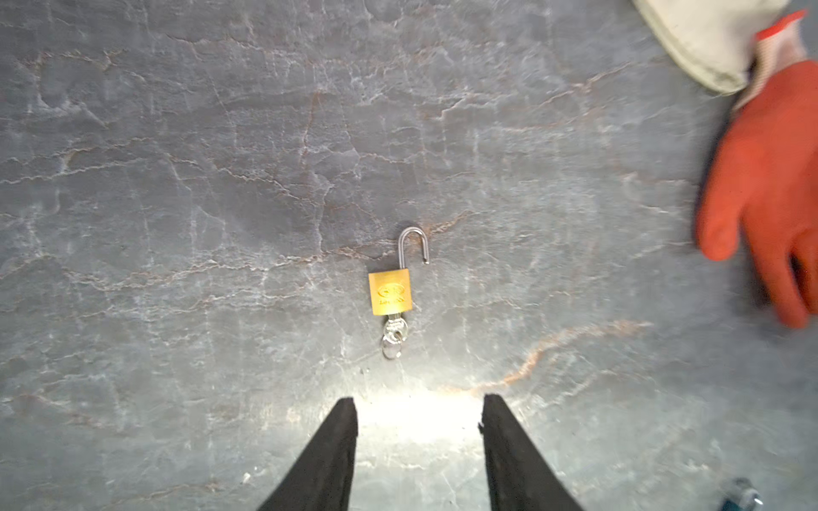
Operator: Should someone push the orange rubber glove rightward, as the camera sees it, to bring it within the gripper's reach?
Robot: No
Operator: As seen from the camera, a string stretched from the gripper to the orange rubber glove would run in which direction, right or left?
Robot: Right
